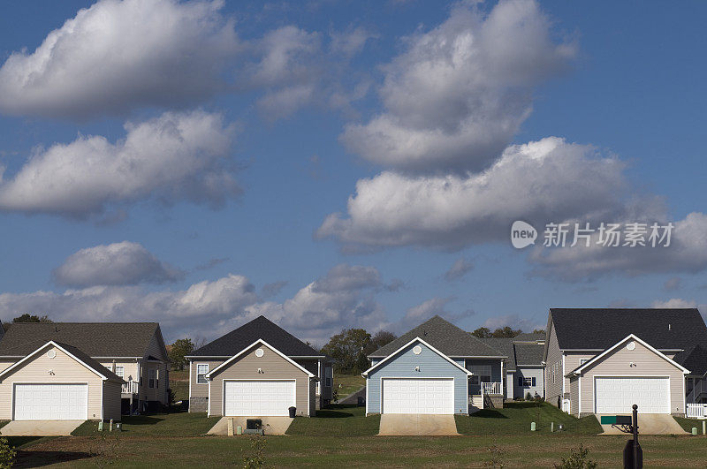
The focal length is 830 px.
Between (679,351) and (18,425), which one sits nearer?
(18,425)

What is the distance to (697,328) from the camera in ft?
203

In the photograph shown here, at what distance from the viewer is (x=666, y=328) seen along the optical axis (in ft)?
204

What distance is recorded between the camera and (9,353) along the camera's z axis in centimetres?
5772

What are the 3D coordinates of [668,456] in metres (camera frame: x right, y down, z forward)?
(13.08, 9.21, 34.44)

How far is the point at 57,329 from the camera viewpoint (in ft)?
208

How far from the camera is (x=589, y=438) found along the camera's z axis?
4278 centimetres

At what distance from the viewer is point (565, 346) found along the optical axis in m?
59.8

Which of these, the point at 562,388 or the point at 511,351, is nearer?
the point at 562,388

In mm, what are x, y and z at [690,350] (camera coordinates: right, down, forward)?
(23882, 8201, 58750)

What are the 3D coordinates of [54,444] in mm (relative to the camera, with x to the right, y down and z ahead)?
(-15036, 10572, 41688)

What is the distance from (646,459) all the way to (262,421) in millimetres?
23456

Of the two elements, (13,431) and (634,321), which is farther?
(634,321)

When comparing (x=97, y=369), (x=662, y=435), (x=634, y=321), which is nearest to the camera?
(x=662, y=435)

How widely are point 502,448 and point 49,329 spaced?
1570 inches

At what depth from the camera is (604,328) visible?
203ft

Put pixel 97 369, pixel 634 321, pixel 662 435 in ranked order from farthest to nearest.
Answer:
1. pixel 634 321
2. pixel 97 369
3. pixel 662 435

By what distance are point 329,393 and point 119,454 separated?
2824 centimetres

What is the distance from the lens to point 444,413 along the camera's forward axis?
168 ft

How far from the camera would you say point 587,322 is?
62.6 metres

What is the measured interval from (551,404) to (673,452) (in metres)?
27.5

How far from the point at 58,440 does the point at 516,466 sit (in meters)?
25.5

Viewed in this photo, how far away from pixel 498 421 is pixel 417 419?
190 inches
